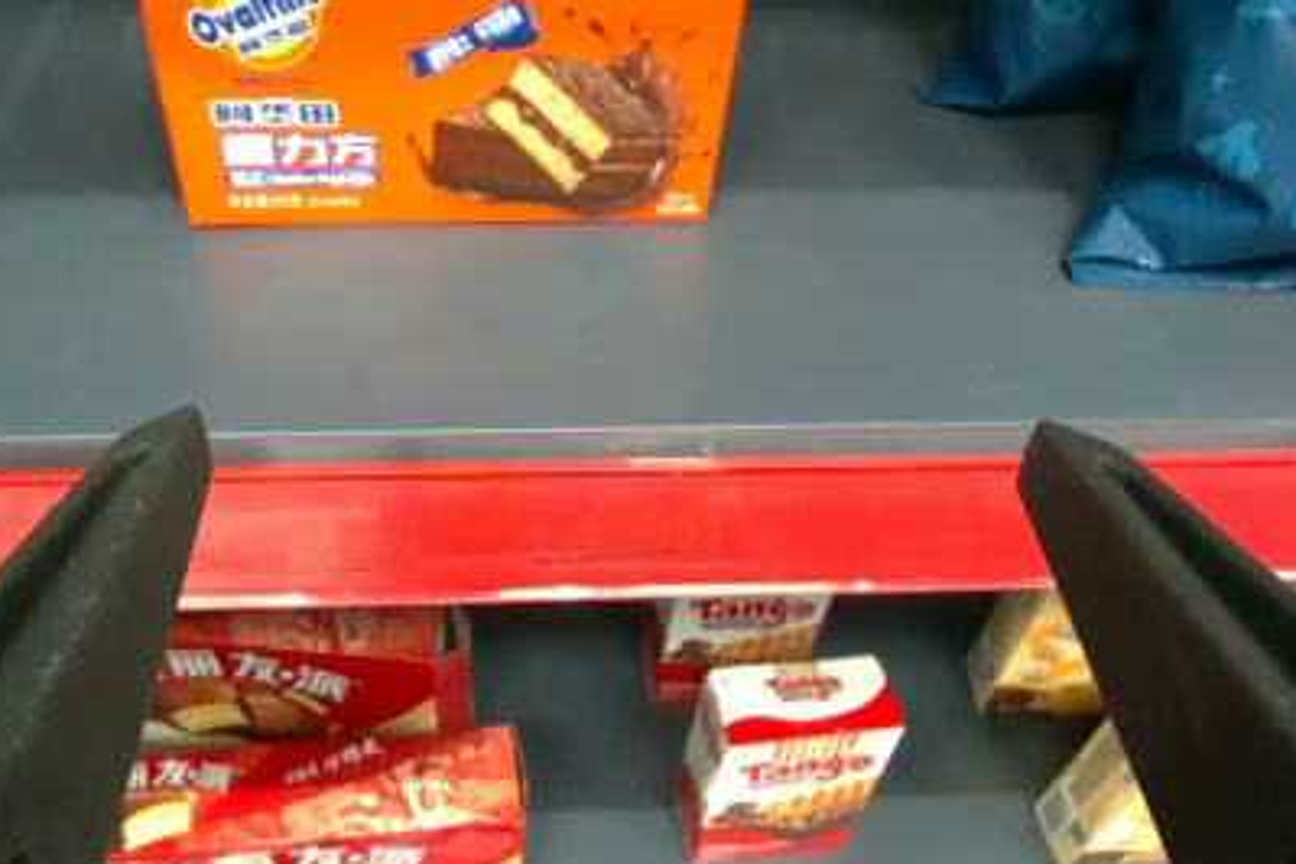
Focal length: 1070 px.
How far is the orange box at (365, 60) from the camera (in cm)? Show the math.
Physical span ~ 16.3 cm
Edges: (154, 60), (732, 60)
Span in the image = 732 - 154 = 578 px
Depth = focal length * physical span / span in the image = 1070 * 16.3 / 578 = 30.2 cm
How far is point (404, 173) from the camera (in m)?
0.33
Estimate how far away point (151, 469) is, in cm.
10.9
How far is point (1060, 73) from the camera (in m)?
0.40
